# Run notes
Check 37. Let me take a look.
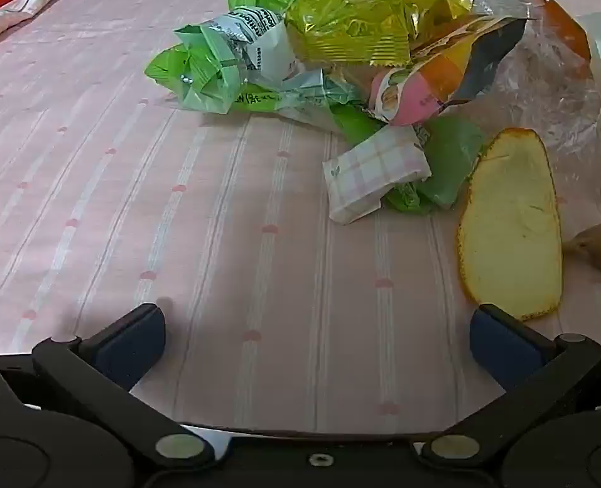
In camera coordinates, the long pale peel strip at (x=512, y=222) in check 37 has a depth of 163 millimetres.
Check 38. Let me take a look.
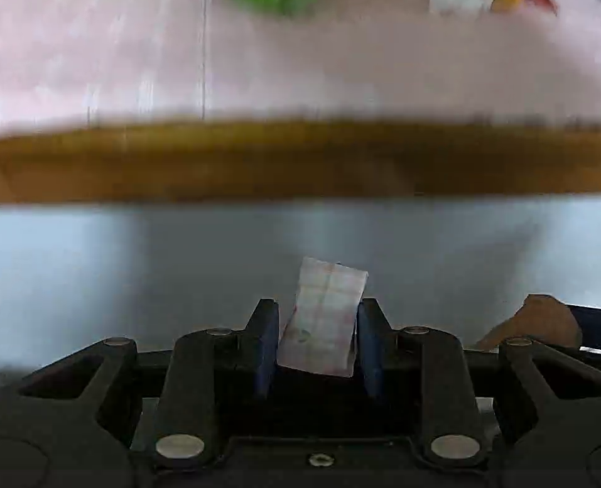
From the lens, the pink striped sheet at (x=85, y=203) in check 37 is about 200 millimetres away.
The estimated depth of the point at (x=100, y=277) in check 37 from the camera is 173 millimetres.
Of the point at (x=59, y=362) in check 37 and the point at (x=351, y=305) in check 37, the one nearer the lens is the point at (x=59, y=362) in check 37.
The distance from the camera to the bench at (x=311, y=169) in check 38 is 218 millimetres.
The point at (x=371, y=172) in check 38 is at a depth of 224 millimetres.
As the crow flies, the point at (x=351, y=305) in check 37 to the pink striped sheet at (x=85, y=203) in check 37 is 129 millimetres.
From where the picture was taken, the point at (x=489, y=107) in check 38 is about 194 millimetres away.
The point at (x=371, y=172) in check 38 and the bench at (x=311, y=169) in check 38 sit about 30 millimetres from each other.
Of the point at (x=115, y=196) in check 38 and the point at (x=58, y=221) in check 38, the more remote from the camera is the point at (x=58, y=221) in check 38.
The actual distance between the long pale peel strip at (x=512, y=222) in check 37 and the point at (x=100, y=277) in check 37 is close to 159 millimetres.
